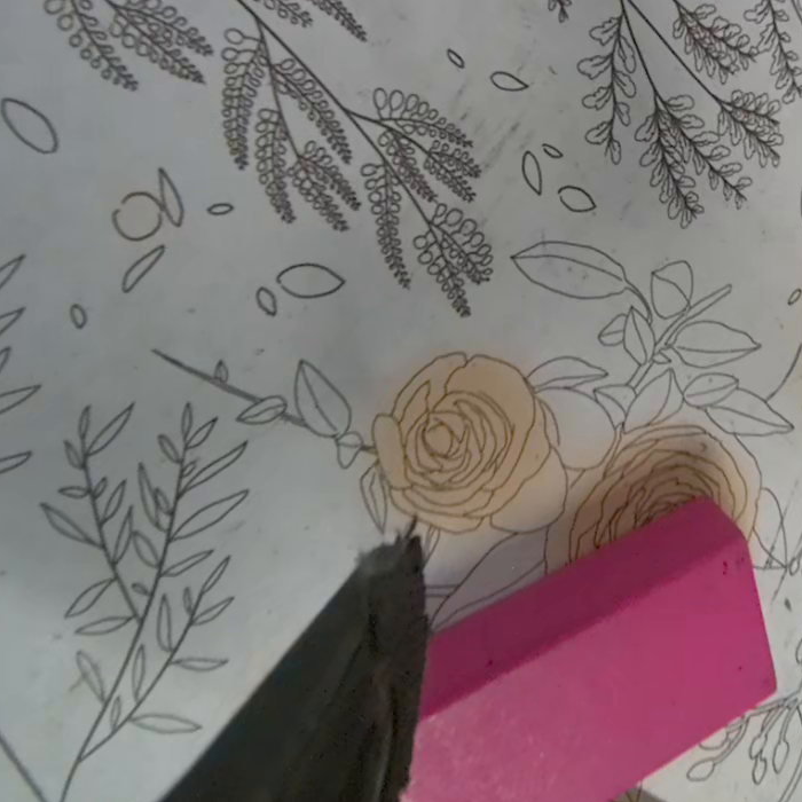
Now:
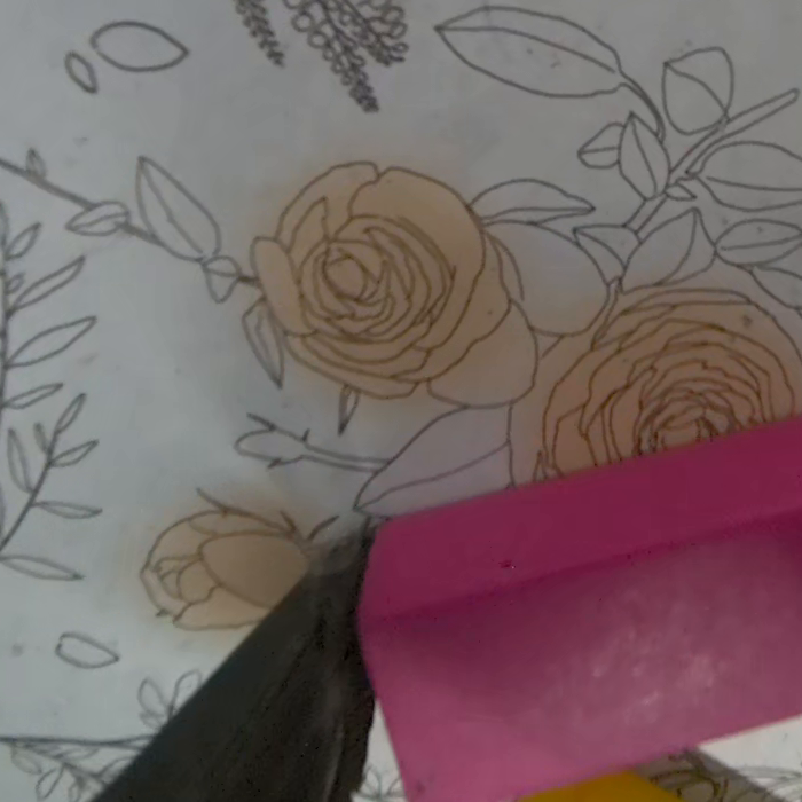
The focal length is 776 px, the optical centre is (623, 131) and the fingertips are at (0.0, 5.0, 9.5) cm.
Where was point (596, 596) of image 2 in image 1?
[574, 668]
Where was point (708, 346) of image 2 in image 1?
[679, 467]
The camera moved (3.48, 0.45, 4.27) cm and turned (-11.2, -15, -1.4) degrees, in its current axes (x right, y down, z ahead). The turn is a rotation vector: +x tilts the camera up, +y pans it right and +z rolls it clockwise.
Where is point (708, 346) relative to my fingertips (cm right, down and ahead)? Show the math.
Same point in image 1: (679, 467)
Lens distortion: small
Without the rotation = (679, 467) rotated by (11.2, 15, 1.4) degrees = (876, 314)
Disparity in x = 876 - 708 = 168 px
Pixels from centre = 876 - 623 = 253 px
Depth = (focal length * move right - pixels from centre * move ahead) / disparity = (776 * 3.48 - 253 * 4.27) / 168 = (2700.48 - 1080.31) / 168 = 1620.17 / 168 = 9.6 cm
Right of the camera ~ 1.1 cm
Down from the camera ~ 2.5 cm
Offset = (right, down, depth) - fingertips = (1.1, 2.5, 9.6) - (0.0, 5.0, 9.5) = (1.1, -2.5, 0.1) cm
Between the fingers? no
